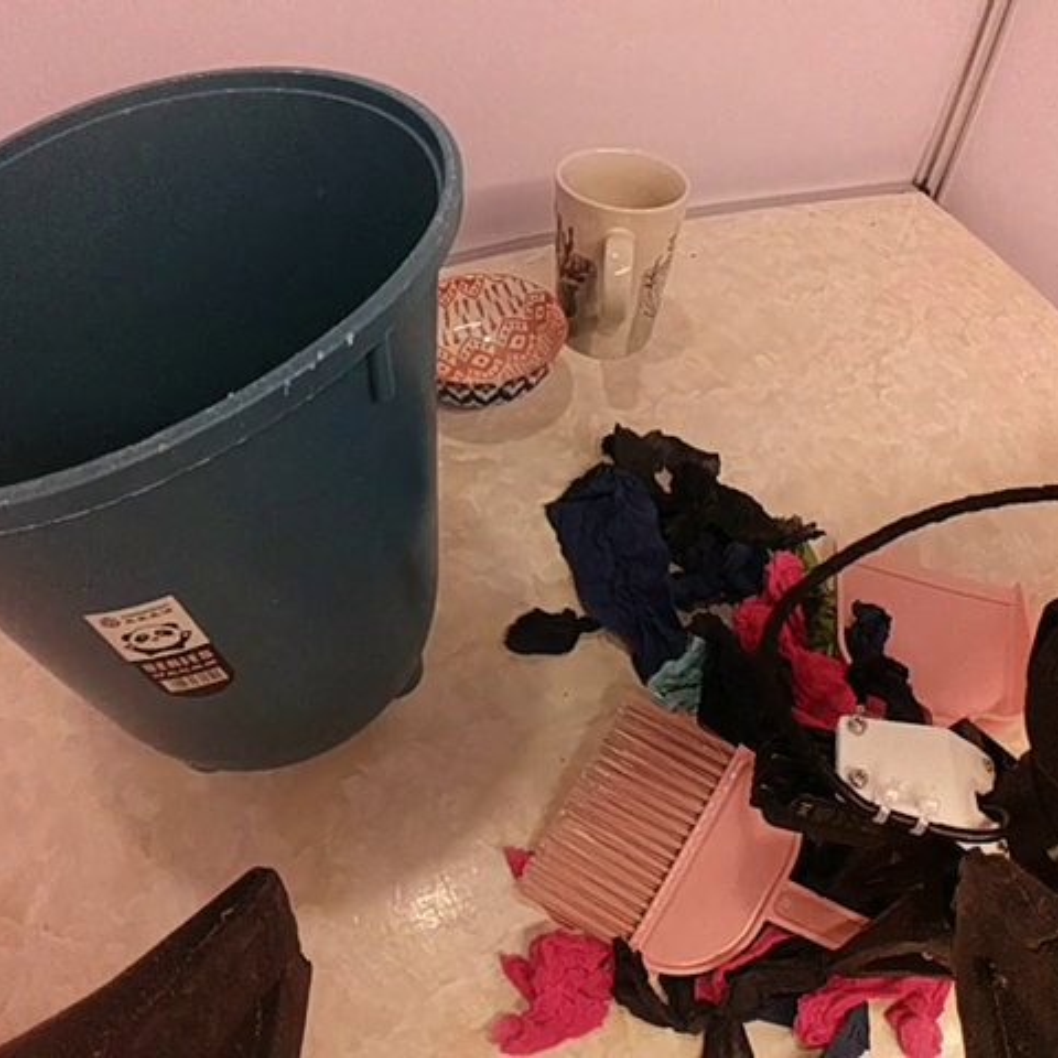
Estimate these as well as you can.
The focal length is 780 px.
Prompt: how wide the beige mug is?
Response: Probably around 8.1 centimeters.

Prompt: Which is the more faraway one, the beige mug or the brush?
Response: The farther one is the beige mug.

